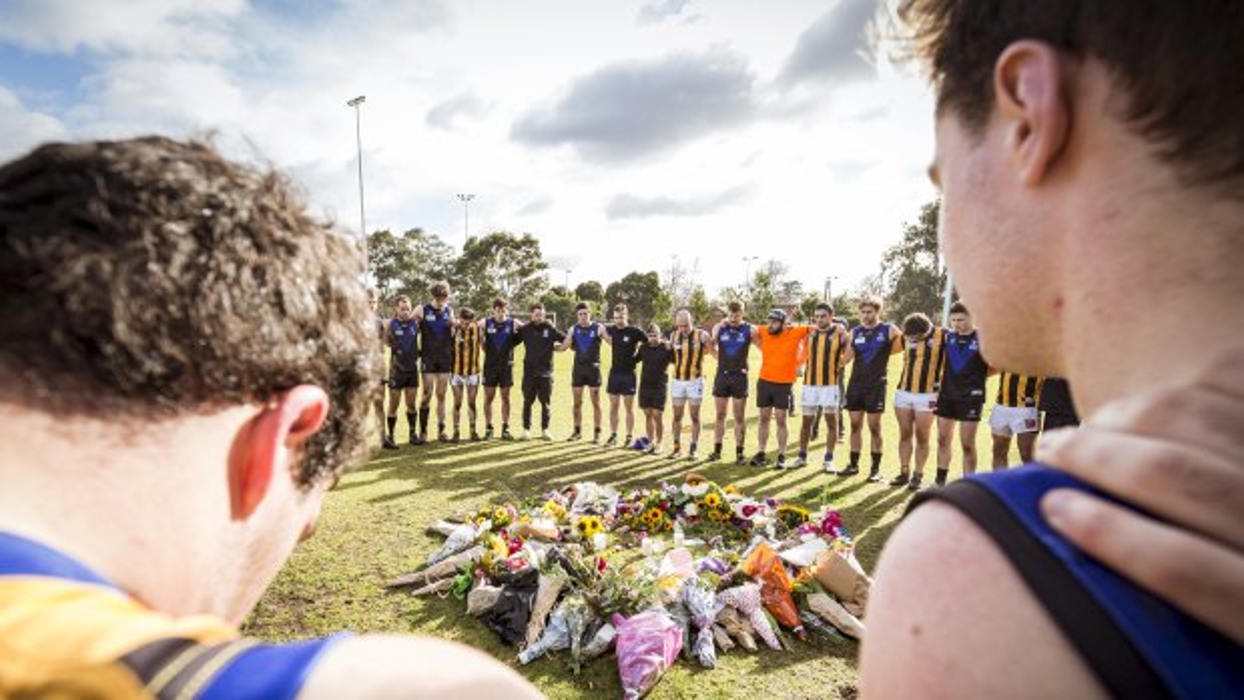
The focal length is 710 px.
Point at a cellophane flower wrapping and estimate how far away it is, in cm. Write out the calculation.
Location: (773, 586)
Edges: (755, 548), (797, 634)
Apparent size = sqrt((797 - 755)^2 + (634 - 548)^2) = 96 px
Physical size ≈ 53.5 cm
Distance = focal length * physical size / apparent size = 710 * 53.5 / 96 = 395.7 cm
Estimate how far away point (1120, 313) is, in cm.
148.1
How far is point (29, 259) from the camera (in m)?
1.51
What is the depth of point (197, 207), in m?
1.58
